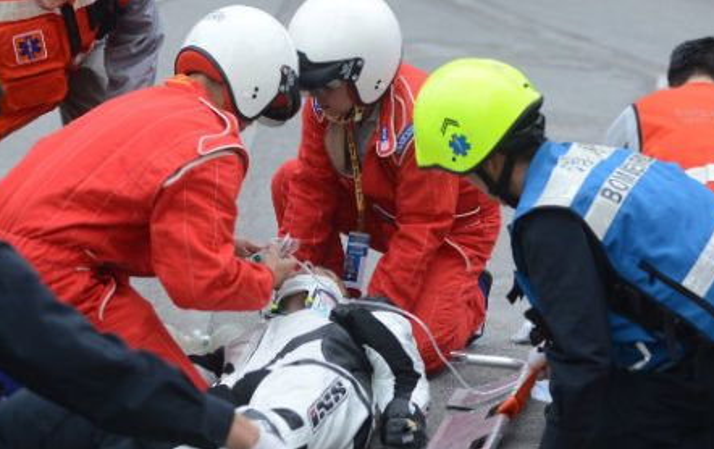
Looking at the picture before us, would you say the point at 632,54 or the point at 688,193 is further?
the point at 632,54

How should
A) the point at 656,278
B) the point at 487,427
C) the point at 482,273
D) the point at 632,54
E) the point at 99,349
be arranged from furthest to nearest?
the point at 632,54, the point at 482,273, the point at 487,427, the point at 656,278, the point at 99,349

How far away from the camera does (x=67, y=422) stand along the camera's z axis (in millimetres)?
3565

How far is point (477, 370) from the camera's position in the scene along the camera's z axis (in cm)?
574

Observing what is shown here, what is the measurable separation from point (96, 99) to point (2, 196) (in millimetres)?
1833

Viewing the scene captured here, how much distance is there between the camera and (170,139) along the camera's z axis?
466 cm

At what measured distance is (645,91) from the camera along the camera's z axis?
10483mm

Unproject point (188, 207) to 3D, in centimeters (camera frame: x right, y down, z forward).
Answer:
(-49, -5, 465)

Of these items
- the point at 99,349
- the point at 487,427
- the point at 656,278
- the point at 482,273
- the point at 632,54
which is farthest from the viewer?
the point at 632,54

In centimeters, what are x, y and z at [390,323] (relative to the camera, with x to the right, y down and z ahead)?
(11, 32, 517)

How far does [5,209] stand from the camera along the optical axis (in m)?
4.69

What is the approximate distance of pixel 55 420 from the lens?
356cm

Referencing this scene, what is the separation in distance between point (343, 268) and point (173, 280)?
174 centimetres

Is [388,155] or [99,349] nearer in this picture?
[99,349]

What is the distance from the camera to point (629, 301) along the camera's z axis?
427 cm

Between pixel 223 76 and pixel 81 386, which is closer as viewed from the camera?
pixel 81 386

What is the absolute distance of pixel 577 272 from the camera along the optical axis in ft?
13.5

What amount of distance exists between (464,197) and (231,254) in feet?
4.96

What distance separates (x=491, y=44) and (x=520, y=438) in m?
7.09

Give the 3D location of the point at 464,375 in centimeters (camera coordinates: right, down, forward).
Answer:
(38, 53, 569)

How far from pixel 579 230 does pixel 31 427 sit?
1.48 metres

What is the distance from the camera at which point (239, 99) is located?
508 centimetres

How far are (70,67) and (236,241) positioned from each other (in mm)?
1259
